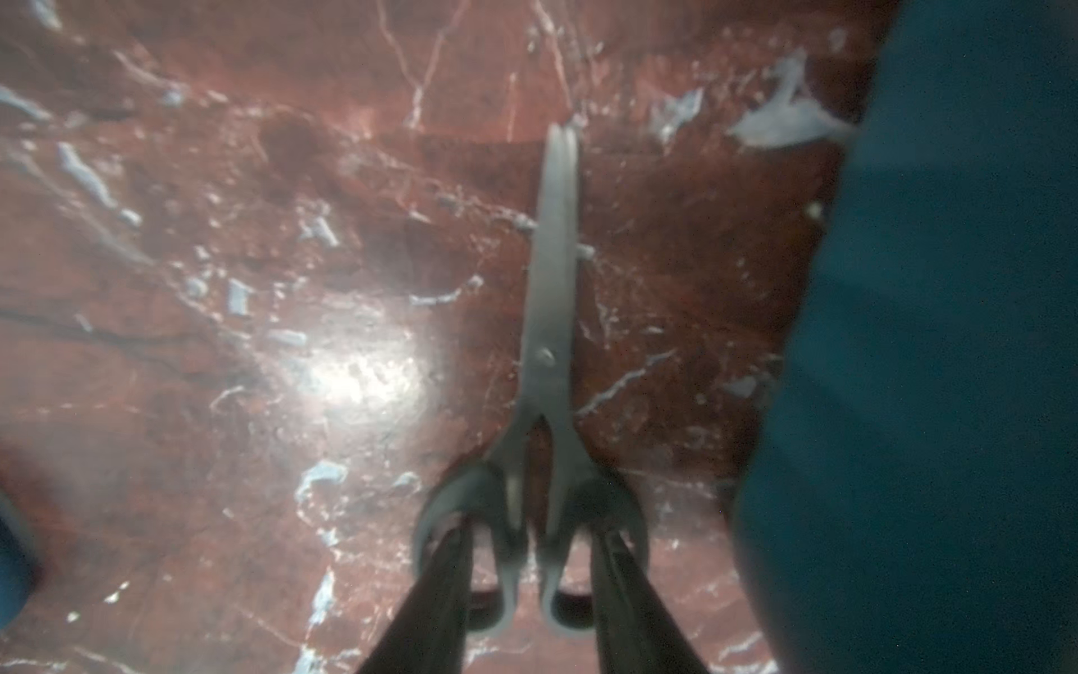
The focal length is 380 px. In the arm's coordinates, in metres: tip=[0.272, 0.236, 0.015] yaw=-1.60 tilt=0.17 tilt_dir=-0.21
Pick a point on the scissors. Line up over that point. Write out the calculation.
Scissors: pixel (480, 492)
Going straight down, the gripper lands at: (531, 537)
Offset right in the image ≈ -0.012 m
Offset up in the image ≈ 0.014 m
Image right, in the arm's axes = (cos(yaw), sin(yaw)) = (cos(-1.60), sin(-1.60)) = (-0.029, -1.000)
Image up, in the arm's axes = (-sin(yaw), cos(yaw)) = (1.000, -0.029)
Move = offset right × image right + offset up × image up = -0.012 × (-0.029, -1.000) + 0.014 × (1.000, -0.029) = (0.014, 0.012) m
Goal = tip + move = (0.272, 0.236) + (0.014, 0.012) = (0.286, 0.248) m
Length of the move = √(0.014² + 0.012²) = 0.018 m
Already lined up (within 0.02 m)? 0.018 < 0.02, so yes
